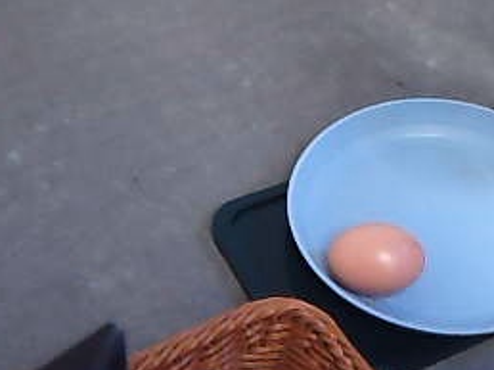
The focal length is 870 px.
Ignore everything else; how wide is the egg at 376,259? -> I'd say 60 mm.
